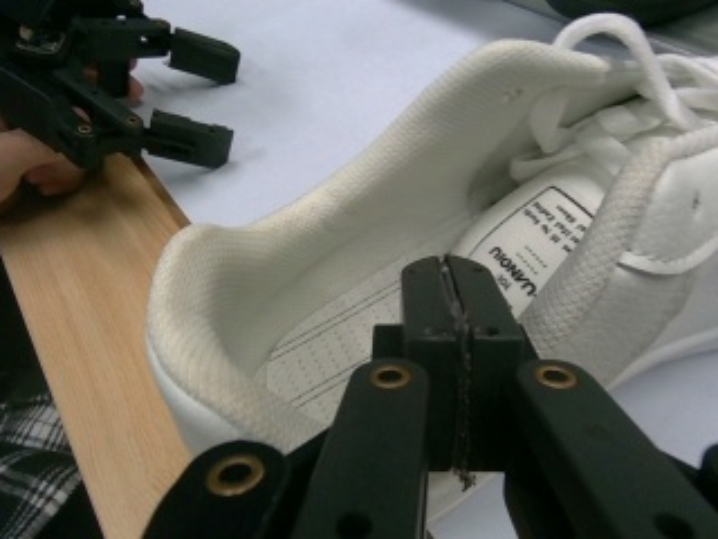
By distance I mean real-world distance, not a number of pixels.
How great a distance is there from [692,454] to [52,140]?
0.294 meters

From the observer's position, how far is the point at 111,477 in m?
0.209

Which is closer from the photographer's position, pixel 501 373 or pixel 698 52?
pixel 501 373

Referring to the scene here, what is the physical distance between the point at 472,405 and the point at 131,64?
0.324 m

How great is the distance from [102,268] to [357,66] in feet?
0.633

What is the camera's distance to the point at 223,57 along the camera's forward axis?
31.3 cm

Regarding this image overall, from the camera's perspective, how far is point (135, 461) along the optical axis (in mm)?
210

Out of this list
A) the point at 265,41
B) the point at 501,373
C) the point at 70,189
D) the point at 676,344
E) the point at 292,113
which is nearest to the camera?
the point at 501,373

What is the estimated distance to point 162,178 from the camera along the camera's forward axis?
0.285 m

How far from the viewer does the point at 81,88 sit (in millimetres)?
247

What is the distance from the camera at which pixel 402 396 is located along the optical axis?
0.066 metres

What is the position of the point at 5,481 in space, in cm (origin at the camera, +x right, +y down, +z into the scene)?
(-15.6, 9.4, 23.0)

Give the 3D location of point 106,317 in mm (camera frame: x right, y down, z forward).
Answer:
(-128, 25, 261)

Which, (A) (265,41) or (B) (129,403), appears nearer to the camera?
(B) (129,403)

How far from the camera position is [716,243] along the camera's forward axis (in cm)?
9.8

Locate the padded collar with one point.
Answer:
[297, 225]

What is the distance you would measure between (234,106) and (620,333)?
27.7cm

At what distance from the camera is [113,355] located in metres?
0.245
